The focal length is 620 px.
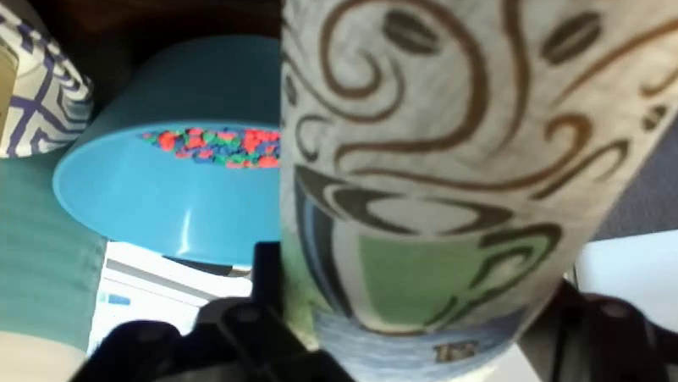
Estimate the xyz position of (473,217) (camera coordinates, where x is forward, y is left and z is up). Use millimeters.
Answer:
(93, -20, -4)

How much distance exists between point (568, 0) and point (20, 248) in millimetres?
295

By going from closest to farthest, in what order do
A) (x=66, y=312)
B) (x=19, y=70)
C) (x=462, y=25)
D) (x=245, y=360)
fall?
(x=462, y=25) → (x=245, y=360) → (x=19, y=70) → (x=66, y=312)

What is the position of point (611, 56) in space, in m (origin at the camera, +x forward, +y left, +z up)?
(0.072, -0.030, 0.015)

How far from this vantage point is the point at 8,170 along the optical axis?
0.982 feet

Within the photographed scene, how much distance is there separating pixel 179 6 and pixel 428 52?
0.695 ft

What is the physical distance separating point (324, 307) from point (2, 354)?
22.6 centimetres

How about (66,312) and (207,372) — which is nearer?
(207,372)

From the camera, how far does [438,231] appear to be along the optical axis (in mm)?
97

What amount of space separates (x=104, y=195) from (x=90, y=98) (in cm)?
6.8

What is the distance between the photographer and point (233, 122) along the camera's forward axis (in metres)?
0.215

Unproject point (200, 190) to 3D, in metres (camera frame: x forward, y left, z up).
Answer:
(0.356, 0.081, 0.000)

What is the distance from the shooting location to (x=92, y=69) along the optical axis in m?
0.299

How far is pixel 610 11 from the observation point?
0.224 feet

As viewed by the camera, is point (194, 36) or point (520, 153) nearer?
point (520, 153)

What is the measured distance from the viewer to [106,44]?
0.928ft

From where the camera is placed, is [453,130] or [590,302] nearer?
[453,130]

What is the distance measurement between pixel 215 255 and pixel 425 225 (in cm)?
27.7

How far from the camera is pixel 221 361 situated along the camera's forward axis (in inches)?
4.47

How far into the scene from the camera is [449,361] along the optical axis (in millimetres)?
132

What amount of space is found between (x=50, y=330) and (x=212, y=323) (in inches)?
8.50

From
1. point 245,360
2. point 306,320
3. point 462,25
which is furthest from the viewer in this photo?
point 306,320

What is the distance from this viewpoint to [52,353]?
0.976 feet
